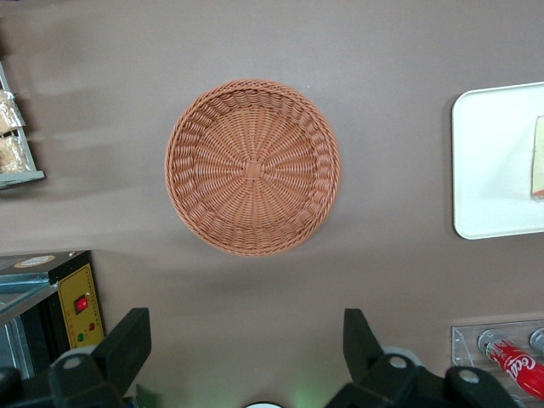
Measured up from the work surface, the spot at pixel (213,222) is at 0.018 m.
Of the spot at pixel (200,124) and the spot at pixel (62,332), the spot at pixel (200,124) is lower.
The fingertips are 0.450 m off the work surface.
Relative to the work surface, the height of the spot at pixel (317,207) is 0.039 m.
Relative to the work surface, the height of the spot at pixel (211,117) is 0.018 m.
